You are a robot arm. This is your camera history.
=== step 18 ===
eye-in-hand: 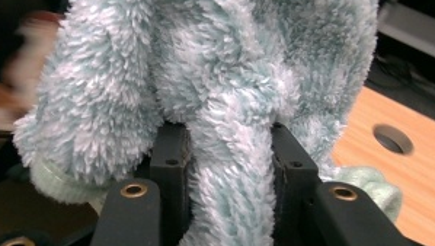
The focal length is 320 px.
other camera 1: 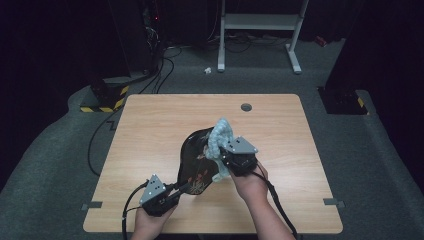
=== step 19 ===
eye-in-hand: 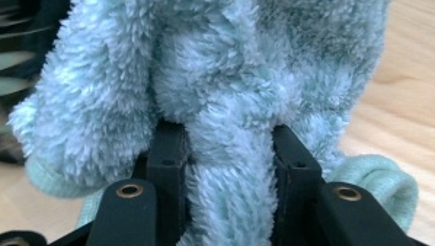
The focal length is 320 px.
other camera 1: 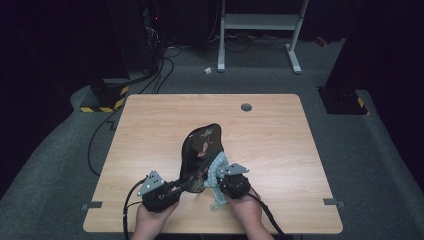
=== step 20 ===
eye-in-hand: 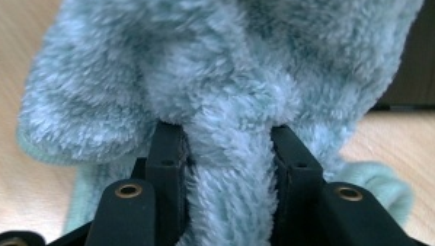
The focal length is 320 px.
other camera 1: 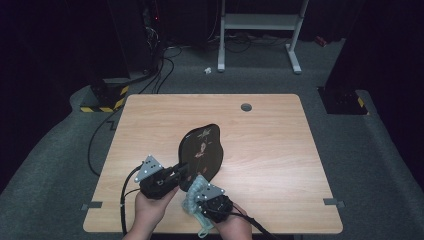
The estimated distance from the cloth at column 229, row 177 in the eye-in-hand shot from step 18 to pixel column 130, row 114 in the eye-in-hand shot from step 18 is 3.2 cm.
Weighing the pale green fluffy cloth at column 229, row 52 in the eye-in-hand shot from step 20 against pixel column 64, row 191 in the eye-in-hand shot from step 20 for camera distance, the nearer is the pale green fluffy cloth at column 229, row 52 in the eye-in-hand shot from step 20.
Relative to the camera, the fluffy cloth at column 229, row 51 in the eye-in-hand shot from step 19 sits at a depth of 8.1 cm.
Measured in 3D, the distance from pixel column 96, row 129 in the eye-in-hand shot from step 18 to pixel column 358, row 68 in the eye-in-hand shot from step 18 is 8.3 cm.
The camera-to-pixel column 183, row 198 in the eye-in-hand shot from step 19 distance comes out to 8.0 cm.
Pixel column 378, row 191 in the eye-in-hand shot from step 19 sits 9.5 cm from the camera.
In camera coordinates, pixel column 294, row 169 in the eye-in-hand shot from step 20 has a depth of 7.5 cm.
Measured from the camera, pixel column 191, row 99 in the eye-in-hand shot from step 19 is 8.5 cm away.
